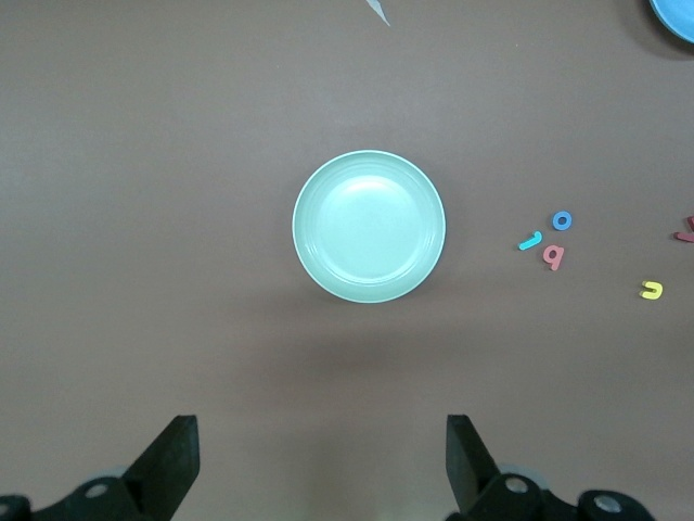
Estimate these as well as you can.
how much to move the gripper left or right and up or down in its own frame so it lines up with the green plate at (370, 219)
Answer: Shift 3.6 cm to the right and 8.8 cm up.
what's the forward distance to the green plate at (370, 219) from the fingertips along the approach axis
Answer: 40.6 cm in the pointing direction.
